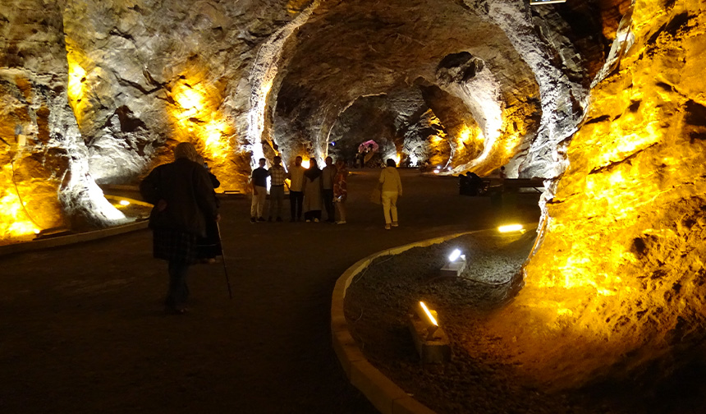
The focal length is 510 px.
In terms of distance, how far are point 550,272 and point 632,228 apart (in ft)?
2.67

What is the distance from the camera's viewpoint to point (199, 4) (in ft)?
54.6

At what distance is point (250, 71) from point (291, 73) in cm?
725

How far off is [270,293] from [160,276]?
165 centimetres

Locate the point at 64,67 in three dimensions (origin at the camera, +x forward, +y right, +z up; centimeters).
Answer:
(1045, -594, 287)

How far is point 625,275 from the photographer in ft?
12.4

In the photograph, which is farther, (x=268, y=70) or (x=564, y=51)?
(x=268, y=70)

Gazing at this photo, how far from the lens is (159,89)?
17922 mm

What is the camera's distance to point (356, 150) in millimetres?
51594

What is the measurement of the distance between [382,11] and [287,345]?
1843 centimetres

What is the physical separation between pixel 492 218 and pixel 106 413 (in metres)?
9.99

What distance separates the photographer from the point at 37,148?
32.0 ft

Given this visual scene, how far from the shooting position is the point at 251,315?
16.4 feet

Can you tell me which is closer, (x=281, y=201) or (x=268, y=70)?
(x=281, y=201)

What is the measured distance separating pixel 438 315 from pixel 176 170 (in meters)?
3.02

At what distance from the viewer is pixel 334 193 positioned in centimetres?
1120

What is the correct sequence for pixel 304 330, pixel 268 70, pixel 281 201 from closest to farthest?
1. pixel 304 330
2. pixel 281 201
3. pixel 268 70

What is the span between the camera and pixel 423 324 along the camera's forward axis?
438 cm

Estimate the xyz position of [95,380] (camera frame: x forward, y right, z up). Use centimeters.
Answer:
(351, -178, -120)

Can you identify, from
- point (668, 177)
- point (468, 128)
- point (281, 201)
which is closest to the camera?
point (668, 177)

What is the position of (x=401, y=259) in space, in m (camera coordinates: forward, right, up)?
(7.74, 0.73, -0.80)

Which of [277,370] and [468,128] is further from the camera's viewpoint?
[468,128]

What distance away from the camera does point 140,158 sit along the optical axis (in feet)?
59.2
